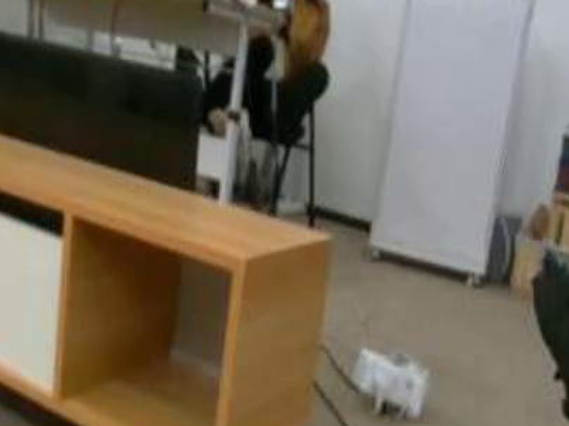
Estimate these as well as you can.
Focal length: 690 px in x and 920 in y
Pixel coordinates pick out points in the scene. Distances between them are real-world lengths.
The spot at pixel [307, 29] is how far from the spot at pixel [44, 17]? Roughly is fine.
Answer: 1.1 m.
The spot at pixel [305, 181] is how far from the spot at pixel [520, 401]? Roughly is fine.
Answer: 2.3 m.
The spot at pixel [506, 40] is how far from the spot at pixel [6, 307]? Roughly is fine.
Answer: 2.9 m.
